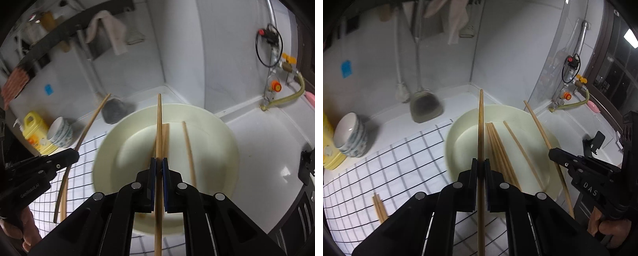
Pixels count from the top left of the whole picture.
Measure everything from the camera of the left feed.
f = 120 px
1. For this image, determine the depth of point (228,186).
17.0 centimeters, roughly.
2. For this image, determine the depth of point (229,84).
24.4 centimeters, roughly.
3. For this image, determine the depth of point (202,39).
15.8 centimeters, roughly.
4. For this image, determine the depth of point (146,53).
37.1 centimeters, roughly.
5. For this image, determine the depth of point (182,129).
30.6 centimeters, roughly.
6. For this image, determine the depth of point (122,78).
40.8 centimeters, roughly.
